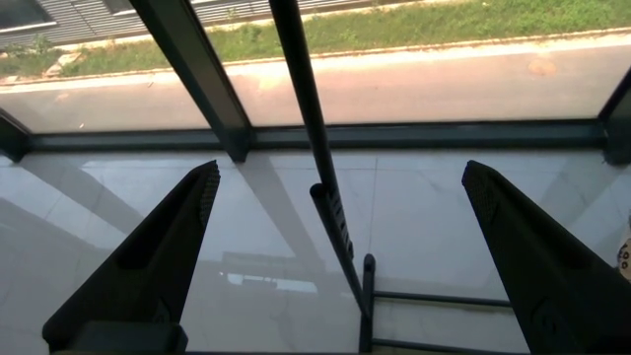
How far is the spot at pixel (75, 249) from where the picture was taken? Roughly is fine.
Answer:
approximately 107 cm
